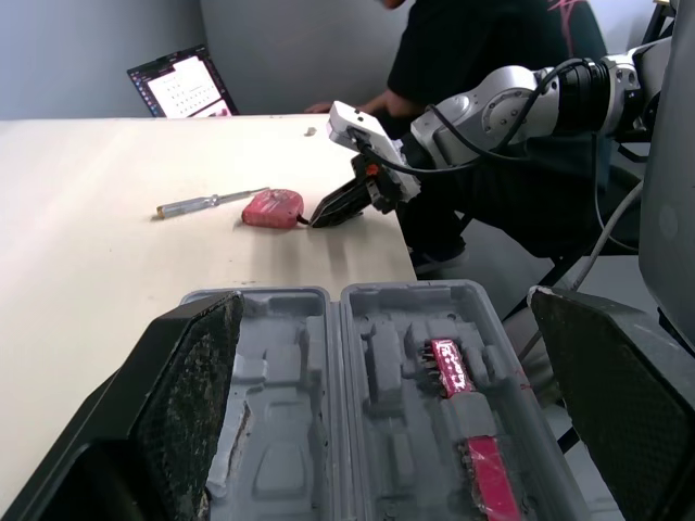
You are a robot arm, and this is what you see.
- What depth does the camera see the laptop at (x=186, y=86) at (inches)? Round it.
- 38 in.
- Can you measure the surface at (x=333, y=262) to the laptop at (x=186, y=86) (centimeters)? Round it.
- 77 cm.
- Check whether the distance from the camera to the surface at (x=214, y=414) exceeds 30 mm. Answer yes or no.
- Yes.
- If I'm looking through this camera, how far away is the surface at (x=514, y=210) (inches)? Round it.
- 34 in.
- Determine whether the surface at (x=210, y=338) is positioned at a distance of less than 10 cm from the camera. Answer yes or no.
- Yes.
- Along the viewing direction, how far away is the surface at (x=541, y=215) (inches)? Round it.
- 33 in.
